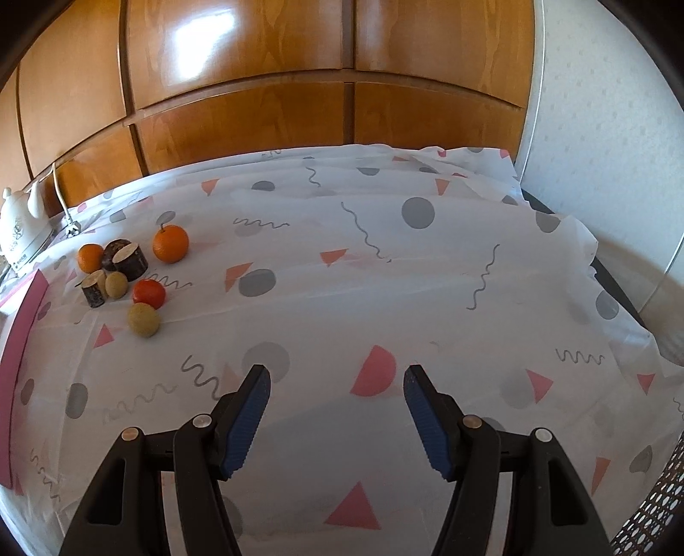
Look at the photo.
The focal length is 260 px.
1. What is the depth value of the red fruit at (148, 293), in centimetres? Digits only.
17.5
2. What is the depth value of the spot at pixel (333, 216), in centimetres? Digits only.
25.7
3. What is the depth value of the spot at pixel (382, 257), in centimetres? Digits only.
22.6
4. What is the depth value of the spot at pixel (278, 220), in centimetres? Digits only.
27.2
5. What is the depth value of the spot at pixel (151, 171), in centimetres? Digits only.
36.4
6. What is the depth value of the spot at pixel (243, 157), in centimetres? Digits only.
37.8
